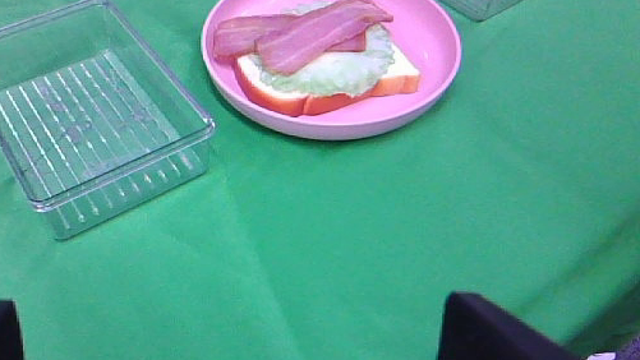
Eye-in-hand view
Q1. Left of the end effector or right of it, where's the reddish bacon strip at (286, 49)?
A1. Right, that's it.

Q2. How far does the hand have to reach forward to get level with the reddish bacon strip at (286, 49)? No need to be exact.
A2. It's 411 mm.

